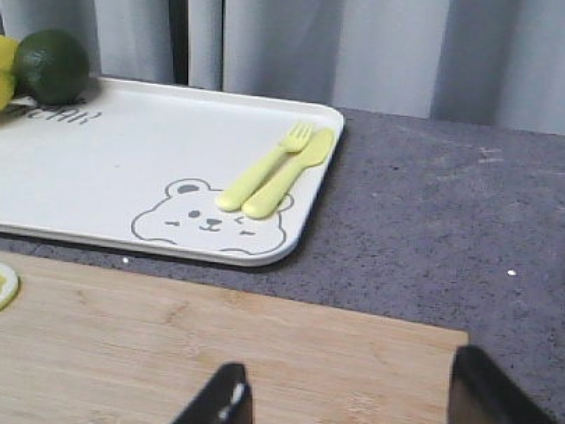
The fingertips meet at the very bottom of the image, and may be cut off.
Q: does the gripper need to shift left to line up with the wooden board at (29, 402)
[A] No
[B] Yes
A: [B] Yes
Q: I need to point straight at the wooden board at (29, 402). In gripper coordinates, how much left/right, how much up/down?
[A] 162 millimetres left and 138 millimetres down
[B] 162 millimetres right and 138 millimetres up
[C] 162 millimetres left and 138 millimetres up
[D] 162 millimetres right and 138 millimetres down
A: [A] 162 millimetres left and 138 millimetres down
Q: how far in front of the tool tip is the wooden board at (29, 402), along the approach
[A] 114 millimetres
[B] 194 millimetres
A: [B] 194 millimetres
